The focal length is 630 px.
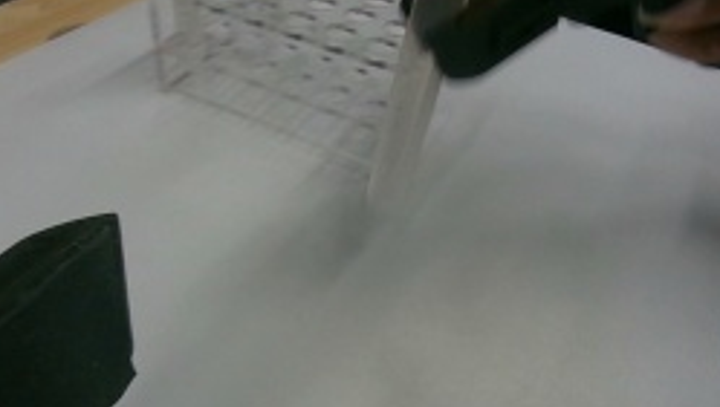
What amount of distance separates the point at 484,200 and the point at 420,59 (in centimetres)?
15.6

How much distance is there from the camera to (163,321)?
27.2cm

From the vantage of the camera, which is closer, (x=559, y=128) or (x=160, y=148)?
(x=160, y=148)

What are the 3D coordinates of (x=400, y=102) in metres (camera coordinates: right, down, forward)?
(0.014, -0.036, 0.224)

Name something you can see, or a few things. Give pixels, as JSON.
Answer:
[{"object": "clear rack", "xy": [279, 53]}]

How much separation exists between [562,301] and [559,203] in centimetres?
7.4

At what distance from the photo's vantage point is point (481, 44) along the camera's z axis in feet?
0.648

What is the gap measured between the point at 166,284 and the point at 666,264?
0.833 feet

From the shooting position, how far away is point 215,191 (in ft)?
1.100

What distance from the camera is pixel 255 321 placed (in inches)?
10.92

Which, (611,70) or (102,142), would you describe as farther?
(611,70)

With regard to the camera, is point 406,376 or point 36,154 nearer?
point 406,376

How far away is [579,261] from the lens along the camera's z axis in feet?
1.065

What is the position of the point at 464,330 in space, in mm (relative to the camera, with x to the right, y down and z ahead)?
(48, 58, 285)

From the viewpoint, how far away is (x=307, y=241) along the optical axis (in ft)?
1.038

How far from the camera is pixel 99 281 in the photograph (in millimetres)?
80

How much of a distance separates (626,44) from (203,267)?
1.292ft

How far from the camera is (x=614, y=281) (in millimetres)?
315
